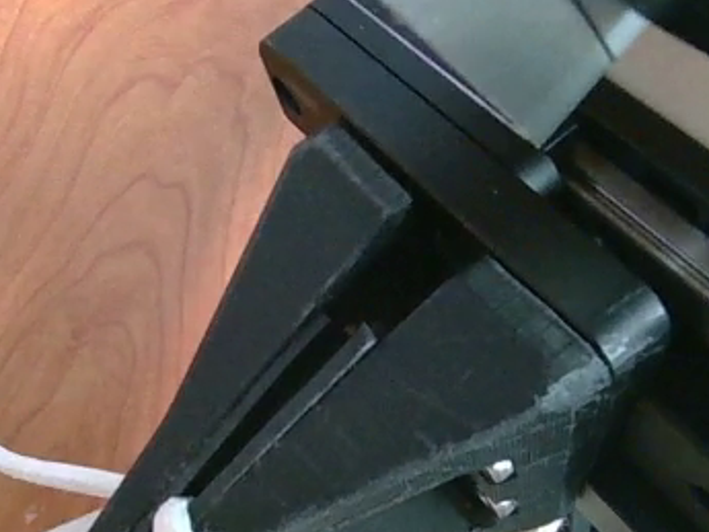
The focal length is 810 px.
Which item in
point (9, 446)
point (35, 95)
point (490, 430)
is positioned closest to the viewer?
point (490, 430)

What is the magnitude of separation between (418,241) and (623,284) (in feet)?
0.093

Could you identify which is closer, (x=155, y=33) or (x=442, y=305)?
(x=442, y=305)

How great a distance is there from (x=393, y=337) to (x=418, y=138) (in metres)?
0.026

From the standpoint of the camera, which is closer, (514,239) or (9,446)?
(514,239)

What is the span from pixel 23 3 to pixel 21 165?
0.064 m

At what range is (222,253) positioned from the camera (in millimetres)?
261

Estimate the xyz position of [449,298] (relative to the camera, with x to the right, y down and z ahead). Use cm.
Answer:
(1.1, 0.4, 9.6)

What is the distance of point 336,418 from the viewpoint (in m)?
0.098

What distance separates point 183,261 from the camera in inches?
9.86

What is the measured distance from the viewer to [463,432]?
0.091 meters

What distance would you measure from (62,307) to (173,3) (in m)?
0.137

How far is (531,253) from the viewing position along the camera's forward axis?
9.6 centimetres

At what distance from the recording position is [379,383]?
0.097 metres

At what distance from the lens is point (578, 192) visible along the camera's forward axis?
103 mm

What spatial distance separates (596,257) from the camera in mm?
94

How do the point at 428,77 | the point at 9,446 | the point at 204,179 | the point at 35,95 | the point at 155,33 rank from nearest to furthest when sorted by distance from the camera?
the point at 428,77 < the point at 9,446 < the point at 35,95 < the point at 204,179 < the point at 155,33

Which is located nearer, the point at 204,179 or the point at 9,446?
the point at 9,446

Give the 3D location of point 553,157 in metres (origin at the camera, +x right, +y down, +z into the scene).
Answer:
(0.025, -0.013, 0.105)

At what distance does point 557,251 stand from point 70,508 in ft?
0.496

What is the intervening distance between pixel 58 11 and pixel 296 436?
223 mm

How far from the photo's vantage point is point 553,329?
0.091 metres

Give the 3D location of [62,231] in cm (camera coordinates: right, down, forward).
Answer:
(-8.6, -1.0, 23.2)
